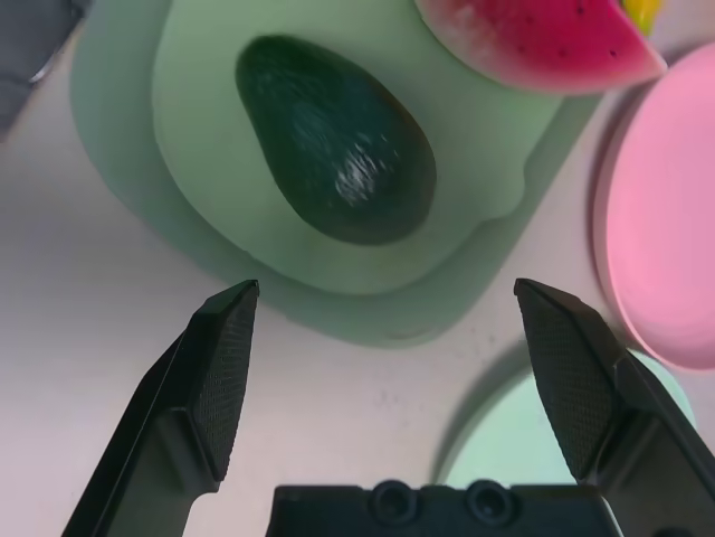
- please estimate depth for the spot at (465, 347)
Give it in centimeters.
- It's about 22.1 cm away.
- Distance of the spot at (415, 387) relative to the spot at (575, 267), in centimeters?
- Straight line: 10.7 cm.
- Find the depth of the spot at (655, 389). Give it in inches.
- Its depth is about 3.1 in.
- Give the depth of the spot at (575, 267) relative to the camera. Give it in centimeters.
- Its depth is about 23.3 cm.
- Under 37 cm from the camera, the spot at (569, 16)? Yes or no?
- Yes
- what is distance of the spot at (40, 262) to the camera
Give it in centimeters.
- 16.0 cm.
